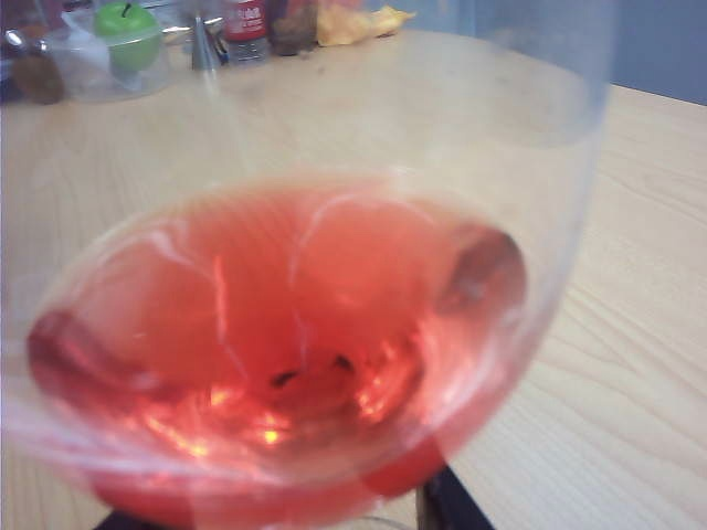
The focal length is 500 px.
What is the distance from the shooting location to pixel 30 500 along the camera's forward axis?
0.199m

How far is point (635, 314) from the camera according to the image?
10.24 inches

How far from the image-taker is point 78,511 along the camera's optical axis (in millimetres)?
194

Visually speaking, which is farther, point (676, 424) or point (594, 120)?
point (594, 120)

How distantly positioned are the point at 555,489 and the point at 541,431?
0.026m

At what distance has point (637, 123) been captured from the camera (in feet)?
1.585

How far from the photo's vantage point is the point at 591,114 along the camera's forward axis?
0.523 meters

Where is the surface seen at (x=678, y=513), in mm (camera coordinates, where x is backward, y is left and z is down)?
(-174, -111, 87)

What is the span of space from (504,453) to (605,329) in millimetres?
94

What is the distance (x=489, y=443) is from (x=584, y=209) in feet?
0.713

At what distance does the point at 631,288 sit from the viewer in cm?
27.7

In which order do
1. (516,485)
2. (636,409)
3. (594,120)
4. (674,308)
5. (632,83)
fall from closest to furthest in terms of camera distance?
(516,485) < (636,409) < (674,308) < (594,120) < (632,83)

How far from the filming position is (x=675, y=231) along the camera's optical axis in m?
0.322

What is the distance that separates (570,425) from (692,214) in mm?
210

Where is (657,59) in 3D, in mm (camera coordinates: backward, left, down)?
(-576, -341, -234)

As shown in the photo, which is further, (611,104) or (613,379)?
(611,104)

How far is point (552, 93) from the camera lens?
0.585m
